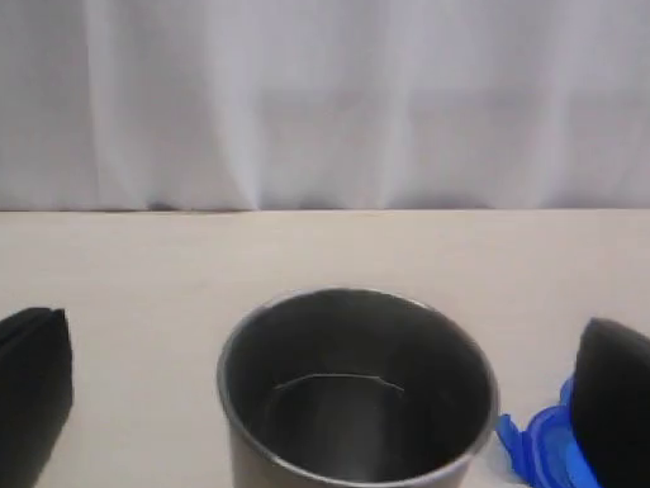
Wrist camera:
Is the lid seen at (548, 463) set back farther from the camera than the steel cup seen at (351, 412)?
Yes
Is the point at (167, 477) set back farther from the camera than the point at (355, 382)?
Yes
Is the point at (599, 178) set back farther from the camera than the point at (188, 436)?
Yes
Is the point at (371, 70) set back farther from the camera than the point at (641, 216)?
No
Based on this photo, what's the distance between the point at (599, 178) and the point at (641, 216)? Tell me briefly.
Straight-line distance, the point at (599, 178) to the point at (641, 216): 60mm.
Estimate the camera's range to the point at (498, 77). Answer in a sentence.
The range from the camera to the point at (498, 77) is 559mm.
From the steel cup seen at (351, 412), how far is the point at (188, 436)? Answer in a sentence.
Measured in 3D, the distance from the steel cup seen at (351, 412) to the point at (188, 436) is 146mm.
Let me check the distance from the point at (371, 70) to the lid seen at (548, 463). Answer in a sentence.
Going straight from the point at (371, 70) to the lid seen at (548, 463) covers 340mm.
